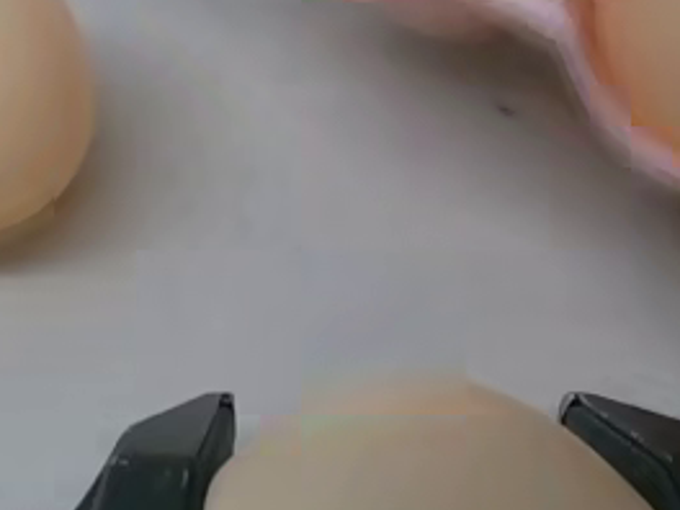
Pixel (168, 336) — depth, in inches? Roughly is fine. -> Looks like 5 inches.
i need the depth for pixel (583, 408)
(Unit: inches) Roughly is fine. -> Depth: 4 inches.
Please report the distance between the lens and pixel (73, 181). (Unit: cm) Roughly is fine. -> I'd say 13 centimeters.
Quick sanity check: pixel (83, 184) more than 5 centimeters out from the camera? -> Yes.
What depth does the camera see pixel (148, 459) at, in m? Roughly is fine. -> 0.08 meters, roughly.
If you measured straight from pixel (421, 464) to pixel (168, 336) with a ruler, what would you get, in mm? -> It's about 56 millimeters.
